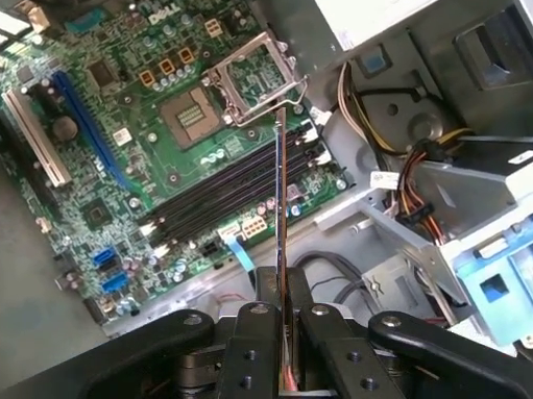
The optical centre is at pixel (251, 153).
Give me the signed offset of the square processor socket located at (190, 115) from the camera along each of the axes x forward, y left, z up, in cm. Answer: (34.0, 5.1, 3.1)
